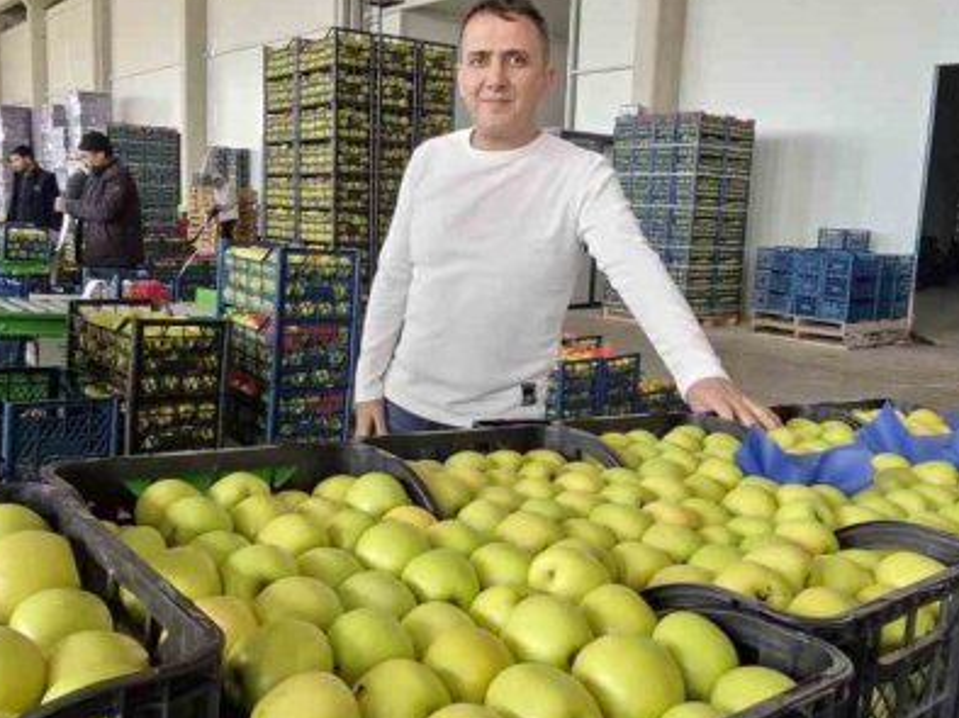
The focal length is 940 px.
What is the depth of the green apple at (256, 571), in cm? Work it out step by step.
Edges: (223, 569), (298, 569)
Real span ≈ 8.3 cm
Span in pixels = 298 - 223 = 75 px
Depth = focal length · real span / span in pixels = 940 · 8.3 / 75 = 104.0 cm
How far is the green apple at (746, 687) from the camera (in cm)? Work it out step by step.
Edges: (709, 704), (783, 672)
Real span ≈ 7.5 cm
Span in pixels = √((783 - 709)² + (704 - 672)²) = 81 px
Depth = focal length · real span / span in pixels = 940 · 7.5 / 81 = 87.0 cm
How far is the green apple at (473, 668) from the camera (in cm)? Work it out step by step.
Edges: (433, 634), (491, 681)
Real span ≈ 7.3 cm
Span in pixels = √((491 - 433)² + (681 - 634)²) = 75 px
Depth = focal length · real span / span in pixels = 940 · 7.3 / 75 = 91.5 cm
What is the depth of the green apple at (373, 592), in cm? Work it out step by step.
Edges: (340, 583), (419, 603)
Real span ≈ 9.0 cm
Span in pixels = √((419 - 340)² + (603 - 583)²) = 81 px
Depth = focal length · real span / span in pixels = 940 · 9.0 / 81 = 104.4 cm
